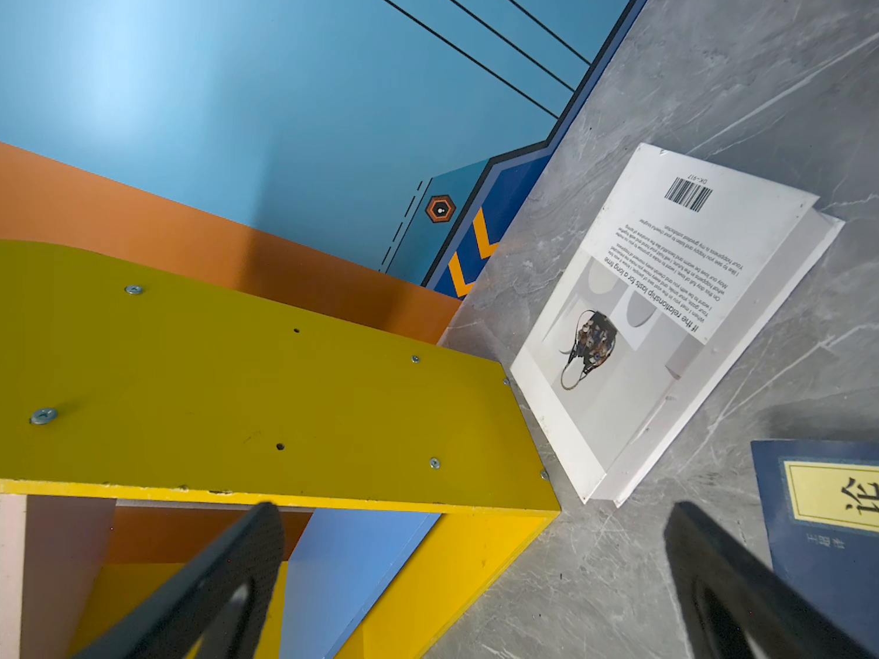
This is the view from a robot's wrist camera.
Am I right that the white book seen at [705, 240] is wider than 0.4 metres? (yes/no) no
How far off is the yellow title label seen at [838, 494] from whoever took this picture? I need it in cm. 21.9 centimetres
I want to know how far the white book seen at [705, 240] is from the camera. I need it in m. 0.293 metres
